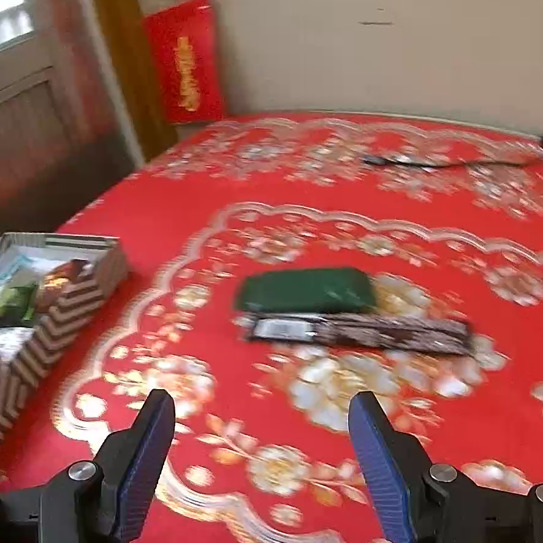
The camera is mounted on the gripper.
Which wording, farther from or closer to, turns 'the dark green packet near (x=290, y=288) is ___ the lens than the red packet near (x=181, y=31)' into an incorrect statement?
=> farther from
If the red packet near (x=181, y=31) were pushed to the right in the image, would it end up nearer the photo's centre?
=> yes
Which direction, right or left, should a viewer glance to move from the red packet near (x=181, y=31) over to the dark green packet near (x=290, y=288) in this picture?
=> right
